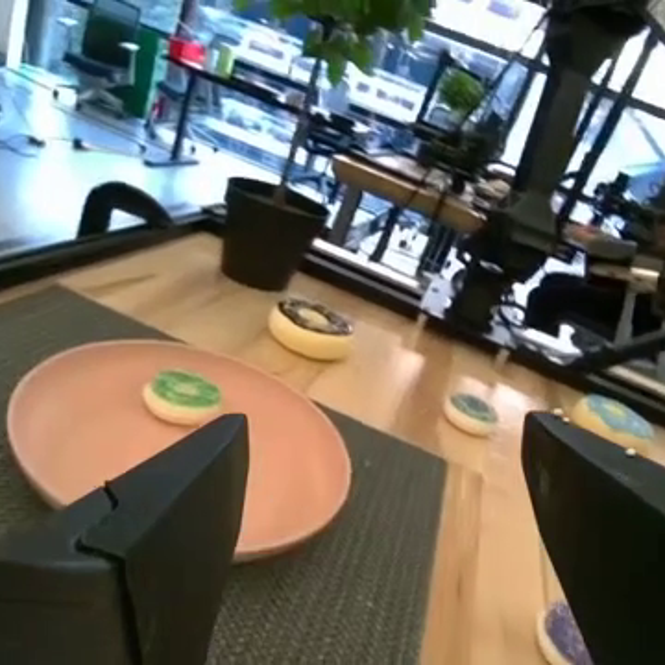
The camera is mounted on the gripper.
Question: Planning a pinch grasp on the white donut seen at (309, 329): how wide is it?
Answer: Looks like 8.1 cm.

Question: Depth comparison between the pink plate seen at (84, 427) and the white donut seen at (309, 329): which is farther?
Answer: My answer is the white donut.

